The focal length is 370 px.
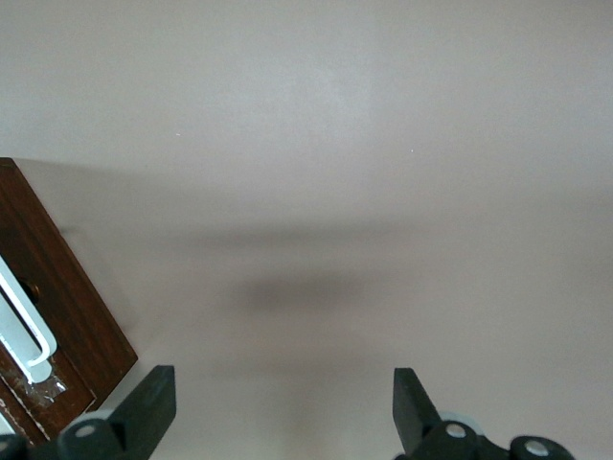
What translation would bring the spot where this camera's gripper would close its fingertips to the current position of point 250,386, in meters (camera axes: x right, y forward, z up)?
(-0.088, 0.466, -0.205)

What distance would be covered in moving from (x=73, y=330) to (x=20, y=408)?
0.12m

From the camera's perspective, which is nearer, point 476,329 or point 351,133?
point 351,133

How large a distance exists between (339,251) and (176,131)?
0.29 m

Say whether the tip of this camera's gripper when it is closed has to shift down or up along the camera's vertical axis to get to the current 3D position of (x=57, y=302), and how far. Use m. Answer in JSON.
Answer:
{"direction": "down", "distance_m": 0.039}

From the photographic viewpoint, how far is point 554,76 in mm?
511

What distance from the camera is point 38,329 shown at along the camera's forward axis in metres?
0.38

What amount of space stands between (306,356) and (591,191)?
507mm

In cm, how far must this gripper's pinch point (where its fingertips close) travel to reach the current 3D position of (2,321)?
36.3

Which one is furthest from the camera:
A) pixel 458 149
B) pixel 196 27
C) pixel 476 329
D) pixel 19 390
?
pixel 476 329

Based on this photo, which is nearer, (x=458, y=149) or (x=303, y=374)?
(x=458, y=149)

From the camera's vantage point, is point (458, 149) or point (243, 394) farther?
point (243, 394)

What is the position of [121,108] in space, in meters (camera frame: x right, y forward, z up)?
(-0.261, 0.512, 0.175)

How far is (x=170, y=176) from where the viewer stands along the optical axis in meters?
0.54

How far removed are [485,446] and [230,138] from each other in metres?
0.49

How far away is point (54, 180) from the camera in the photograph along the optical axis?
0.54 metres

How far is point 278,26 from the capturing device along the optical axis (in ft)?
1.61

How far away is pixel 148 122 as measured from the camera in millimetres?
518

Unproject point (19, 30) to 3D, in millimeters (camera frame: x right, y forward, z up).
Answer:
(-378, 486, 268)

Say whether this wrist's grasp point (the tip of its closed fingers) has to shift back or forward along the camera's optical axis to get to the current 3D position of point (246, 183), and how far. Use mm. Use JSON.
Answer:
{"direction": "forward", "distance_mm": 379}

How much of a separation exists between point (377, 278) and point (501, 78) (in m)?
0.33

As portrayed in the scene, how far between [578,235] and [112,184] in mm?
709

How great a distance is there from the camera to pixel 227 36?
49.2 centimetres

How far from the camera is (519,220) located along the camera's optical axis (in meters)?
0.56

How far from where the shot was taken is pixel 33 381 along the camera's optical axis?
42.2 cm

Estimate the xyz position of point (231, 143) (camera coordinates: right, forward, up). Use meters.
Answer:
(-0.111, 0.527, 0.130)

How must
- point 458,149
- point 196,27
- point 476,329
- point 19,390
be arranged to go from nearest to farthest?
point 19,390
point 196,27
point 458,149
point 476,329
